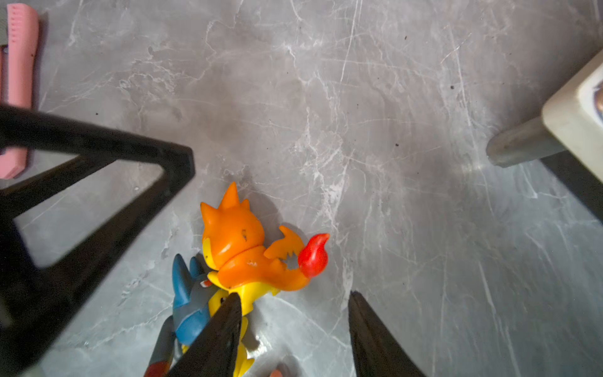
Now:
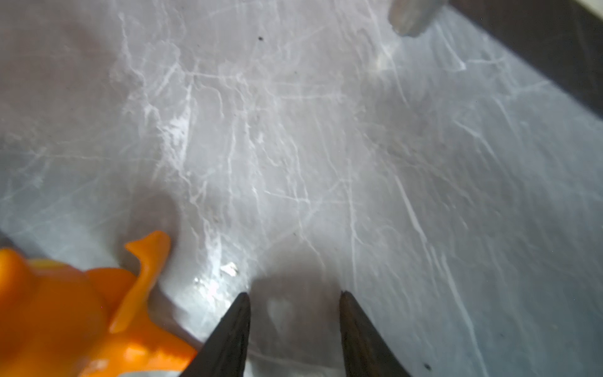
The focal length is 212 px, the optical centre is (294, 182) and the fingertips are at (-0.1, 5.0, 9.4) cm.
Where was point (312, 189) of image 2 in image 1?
[419, 255]
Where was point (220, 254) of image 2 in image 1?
[351, 284]
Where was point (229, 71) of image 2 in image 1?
[373, 162]
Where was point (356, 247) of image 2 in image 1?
[445, 304]
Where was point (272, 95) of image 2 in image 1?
[400, 185]
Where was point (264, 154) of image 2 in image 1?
[389, 223]
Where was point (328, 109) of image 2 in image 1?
[437, 203]
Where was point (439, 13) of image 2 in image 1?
[529, 160]
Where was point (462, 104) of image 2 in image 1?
[531, 222]
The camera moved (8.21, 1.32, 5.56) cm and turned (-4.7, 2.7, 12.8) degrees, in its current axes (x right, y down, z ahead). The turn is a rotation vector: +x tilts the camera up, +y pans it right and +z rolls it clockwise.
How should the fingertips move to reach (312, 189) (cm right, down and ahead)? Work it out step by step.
In image 1: (419, 255)
Lens distortion: small
With the camera's turn undone = (419, 255) rotated by (4.7, -2.7, -12.8) degrees = (414, 208)
Shift in x = 414 - 312 = 102 px
Pixels from centre = 414 - 294 = 120 px
Depth = (focal length × move right - pixels from centre × move ahead) / shift = (212 × 8.21 - 120 × 5.56) / 102 = (1740.52 - 667.2) / 102 = 1073.32 / 102 = 10.5 cm
Right of the camera = (x - centre x) × depth / focal length = (312 - 294) × 10.5 / 212 = 0.9 cm
Down from the camera = (y - centre y) × depth / focal length = (189 - 182) × 10.5 / 212 = 0.3 cm
From the fingertips = (right, down, depth) - fingertips = (0.9, 0.3, 10.5) - (-0.1, 5.0, 9.4) = (1.0, -4.7, 1.1) cm
Between the fingers? no
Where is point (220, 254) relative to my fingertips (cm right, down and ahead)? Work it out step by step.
In image 1: (351, 284)
Lens distortion: small
With the camera's turn undone = (351, 284) rotated by (4.7, -2.7, -12.8) degrees = (357, 249)
Shift in x = 357 - 220 = 137 px
Pixels from centre = 357 - 294 = 63 px
Depth = (focal length × move right - pixels from centre × move ahead) / shift = (212 × 8.21 - 63 × 5.56) / 137 = (1740.52 - 350.28) / 137 = 1390.24 / 137 = 10.1 cm
Right of the camera ≈ -3.5 cm
Down from the camera ≈ 3.2 cm
From the fingertips = (right, down, depth) - fingertips = (-3.5, 3.2, 10.1) - (-0.1, 5.0, 9.4) = (-3.4, -1.8, 0.7) cm
Between the fingers? maybe
